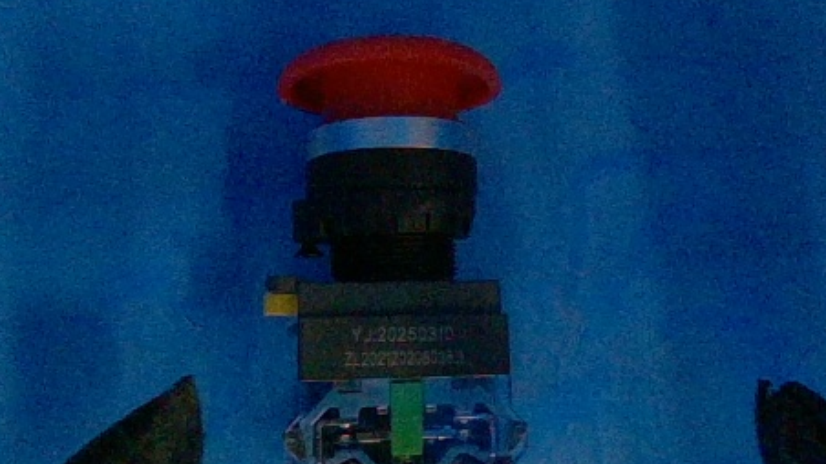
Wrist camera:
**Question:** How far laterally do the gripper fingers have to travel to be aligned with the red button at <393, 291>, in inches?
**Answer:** That's 0.5 in to the left.

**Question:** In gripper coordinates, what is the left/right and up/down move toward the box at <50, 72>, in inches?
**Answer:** You'd move 3.3 in to the left and 1.0 in up.

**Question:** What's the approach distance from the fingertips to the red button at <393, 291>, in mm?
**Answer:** That'd be 23 mm.

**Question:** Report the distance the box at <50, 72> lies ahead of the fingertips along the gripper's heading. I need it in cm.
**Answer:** The box at <50, 72>: 7.3 cm.

